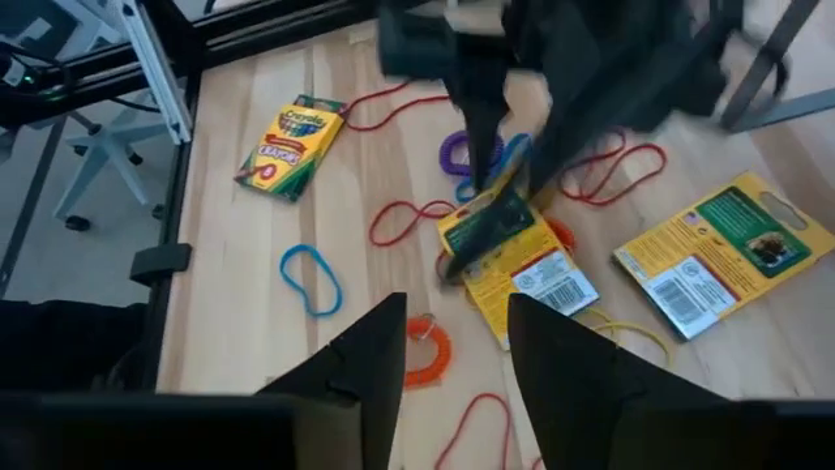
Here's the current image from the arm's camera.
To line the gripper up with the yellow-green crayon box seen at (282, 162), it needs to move 140 mm to the left.
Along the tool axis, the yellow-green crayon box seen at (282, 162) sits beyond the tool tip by 303 mm.
